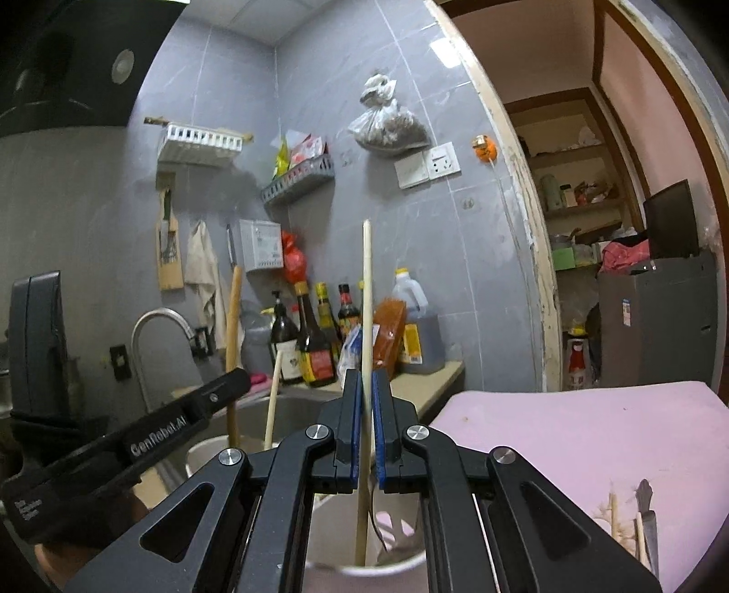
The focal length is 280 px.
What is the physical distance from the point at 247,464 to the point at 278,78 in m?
1.443

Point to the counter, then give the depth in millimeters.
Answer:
(433,379), 584 millimeters

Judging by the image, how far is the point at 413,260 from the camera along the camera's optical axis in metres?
0.713

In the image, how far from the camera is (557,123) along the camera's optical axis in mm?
1305

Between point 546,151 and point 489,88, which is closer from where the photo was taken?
point 489,88

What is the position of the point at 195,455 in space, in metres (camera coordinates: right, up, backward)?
(-0.120, -0.109, -0.155)

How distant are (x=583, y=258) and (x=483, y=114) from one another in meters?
1.351

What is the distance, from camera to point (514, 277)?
57.2 cm

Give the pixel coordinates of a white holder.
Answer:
(328,538)

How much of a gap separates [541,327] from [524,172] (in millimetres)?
367

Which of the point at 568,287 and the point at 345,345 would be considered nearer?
the point at 345,345

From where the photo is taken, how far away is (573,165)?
4.345ft

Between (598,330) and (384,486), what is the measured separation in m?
1.612

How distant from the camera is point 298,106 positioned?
2.908ft

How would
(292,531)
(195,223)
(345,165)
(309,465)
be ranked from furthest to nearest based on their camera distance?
(345,165), (195,223), (309,465), (292,531)

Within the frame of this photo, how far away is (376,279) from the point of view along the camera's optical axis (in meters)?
0.787

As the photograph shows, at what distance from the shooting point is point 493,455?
0.211 feet

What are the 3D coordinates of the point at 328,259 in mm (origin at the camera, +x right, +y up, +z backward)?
(-106, 145, -884)

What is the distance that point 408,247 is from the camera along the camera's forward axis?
0.716 metres
